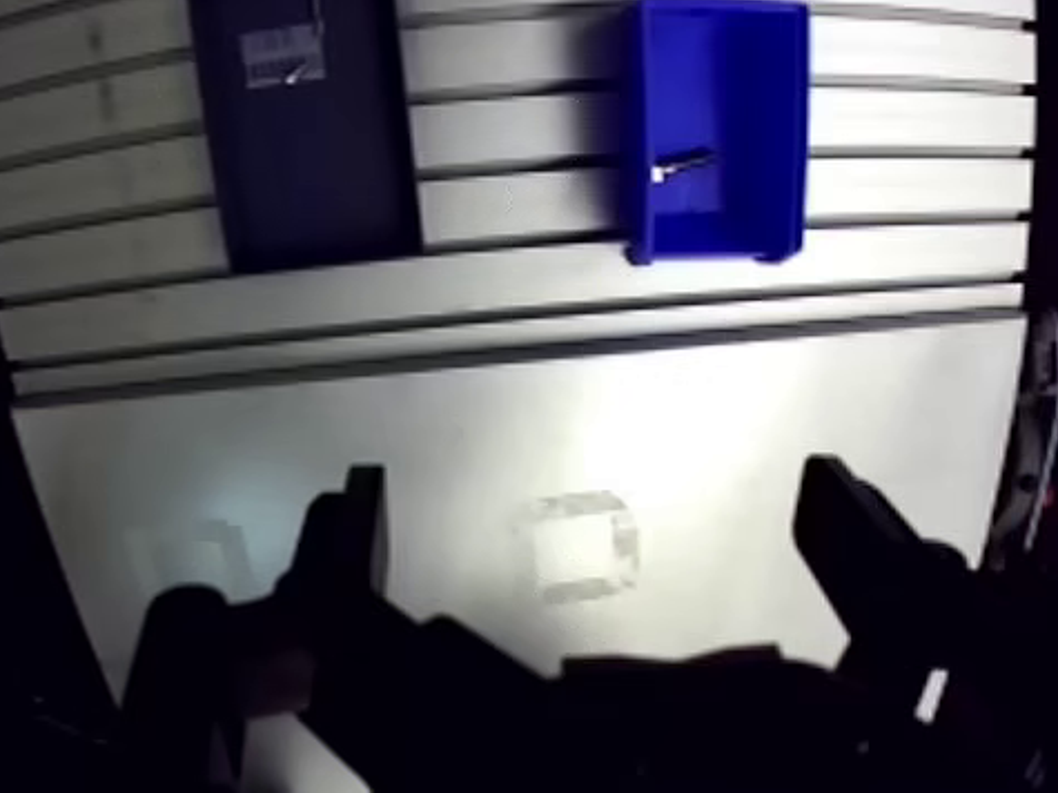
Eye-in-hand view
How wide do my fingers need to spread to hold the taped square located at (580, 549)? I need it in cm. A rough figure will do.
Around 8 centimeters.
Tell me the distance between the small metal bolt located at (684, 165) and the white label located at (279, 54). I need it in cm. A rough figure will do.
Around 27 centimeters.
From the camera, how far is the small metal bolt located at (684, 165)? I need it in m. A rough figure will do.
Around 0.53 meters.
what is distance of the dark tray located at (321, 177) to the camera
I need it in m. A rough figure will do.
Around 0.53 meters.
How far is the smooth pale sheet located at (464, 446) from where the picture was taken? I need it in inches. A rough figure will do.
Around 24 inches.
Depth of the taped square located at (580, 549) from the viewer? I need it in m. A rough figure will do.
Around 0.63 meters.
